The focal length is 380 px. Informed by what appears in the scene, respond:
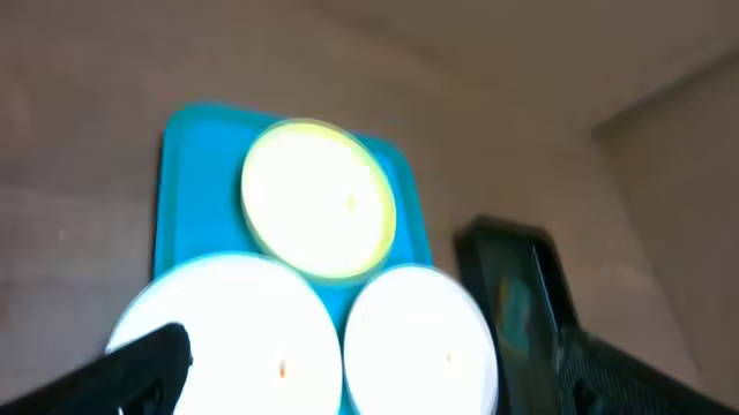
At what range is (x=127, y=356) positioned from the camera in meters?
0.073

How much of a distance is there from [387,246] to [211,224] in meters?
0.188

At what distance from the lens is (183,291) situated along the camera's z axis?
294 millimetres

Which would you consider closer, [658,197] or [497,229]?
[497,229]

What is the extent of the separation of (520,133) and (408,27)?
32.0 centimetres

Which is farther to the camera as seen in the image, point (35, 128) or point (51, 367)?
point (35, 128)

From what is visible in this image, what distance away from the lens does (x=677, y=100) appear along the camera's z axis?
860 mm

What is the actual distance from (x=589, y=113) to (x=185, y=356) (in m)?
1.027

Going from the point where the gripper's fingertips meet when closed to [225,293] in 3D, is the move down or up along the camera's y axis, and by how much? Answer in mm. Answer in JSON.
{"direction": "down", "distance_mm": 38}

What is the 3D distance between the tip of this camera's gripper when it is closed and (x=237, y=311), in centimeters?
25.8

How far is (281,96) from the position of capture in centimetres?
46.6

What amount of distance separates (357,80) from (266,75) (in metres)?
0.146

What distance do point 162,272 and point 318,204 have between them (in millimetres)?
172

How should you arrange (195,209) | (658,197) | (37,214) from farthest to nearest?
(658,197) → (195,209) → (37,214)

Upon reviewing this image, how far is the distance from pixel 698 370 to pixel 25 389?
42.14 inches

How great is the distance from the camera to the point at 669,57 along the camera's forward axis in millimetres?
751

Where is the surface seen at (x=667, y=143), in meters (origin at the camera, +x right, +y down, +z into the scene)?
(0.696, -0.154, 0.869)

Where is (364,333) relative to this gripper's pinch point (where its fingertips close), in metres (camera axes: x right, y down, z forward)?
(-0.006, 0.093, 0.284)

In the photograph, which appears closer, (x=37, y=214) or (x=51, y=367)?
(x=51, y=367)

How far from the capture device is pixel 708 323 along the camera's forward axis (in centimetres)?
77.8

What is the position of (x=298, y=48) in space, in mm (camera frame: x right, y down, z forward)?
(-100, -222, 519)

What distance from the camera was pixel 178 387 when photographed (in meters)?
0.090

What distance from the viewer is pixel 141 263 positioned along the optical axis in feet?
1.014

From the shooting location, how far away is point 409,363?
1.295 ft

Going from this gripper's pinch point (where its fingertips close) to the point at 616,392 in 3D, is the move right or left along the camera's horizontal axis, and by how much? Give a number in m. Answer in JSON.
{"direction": "right", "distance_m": 0.048}

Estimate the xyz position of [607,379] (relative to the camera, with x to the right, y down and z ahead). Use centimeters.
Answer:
(4.7, 3.4, 7.4)

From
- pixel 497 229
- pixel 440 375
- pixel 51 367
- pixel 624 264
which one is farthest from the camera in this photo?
pixel 624 264
